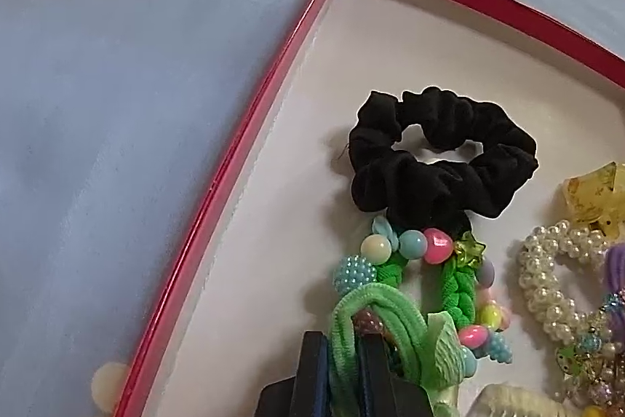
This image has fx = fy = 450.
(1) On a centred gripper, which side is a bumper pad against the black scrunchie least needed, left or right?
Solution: Left
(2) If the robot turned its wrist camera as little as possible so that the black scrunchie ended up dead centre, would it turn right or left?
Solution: Right
